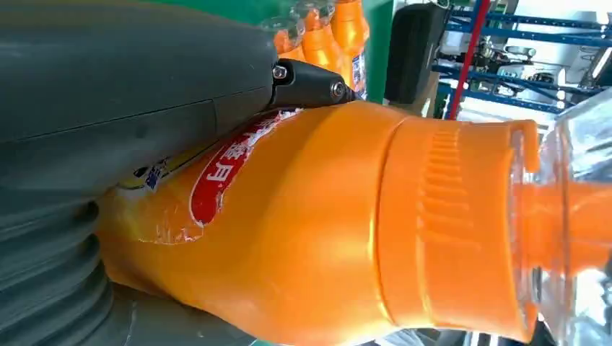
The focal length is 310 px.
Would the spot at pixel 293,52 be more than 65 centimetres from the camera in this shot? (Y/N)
N

